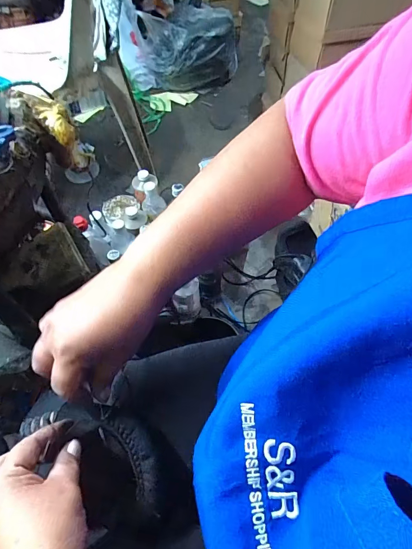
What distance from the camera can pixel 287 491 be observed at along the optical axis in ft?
0.588

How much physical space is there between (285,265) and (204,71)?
102.0cm

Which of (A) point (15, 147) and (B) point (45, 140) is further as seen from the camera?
(B) point (45, 140)

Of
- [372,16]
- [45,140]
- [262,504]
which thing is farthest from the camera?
[372,16]

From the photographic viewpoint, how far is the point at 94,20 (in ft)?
2.516

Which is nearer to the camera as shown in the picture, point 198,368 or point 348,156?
point 348,156

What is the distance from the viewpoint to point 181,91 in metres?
1.416

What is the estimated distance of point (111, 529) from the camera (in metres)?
0.302

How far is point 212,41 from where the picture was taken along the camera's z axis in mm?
1350

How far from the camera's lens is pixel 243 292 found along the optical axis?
35.83 inches

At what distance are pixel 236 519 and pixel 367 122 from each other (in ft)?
0.805

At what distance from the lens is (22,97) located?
0.417 metres

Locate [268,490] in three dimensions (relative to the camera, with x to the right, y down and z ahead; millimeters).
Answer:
(33, 114, 178)

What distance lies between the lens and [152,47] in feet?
4.377

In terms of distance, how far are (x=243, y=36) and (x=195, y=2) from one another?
397mm

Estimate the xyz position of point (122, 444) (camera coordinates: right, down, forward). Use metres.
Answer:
(-0.075, 0.152, 0.297)

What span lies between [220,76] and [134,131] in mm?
684

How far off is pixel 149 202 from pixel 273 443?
2.663 feet

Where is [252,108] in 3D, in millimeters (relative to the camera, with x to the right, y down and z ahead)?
(176, -635, 1316)

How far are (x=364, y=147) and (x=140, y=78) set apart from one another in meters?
1.442

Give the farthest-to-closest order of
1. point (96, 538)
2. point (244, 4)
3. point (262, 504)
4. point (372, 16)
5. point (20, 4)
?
point (244, 4), point (20, 4), point (372, 16), point (96, 538), point (262, 504)

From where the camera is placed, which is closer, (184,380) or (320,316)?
(320,316)

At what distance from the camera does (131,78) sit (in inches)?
56.27
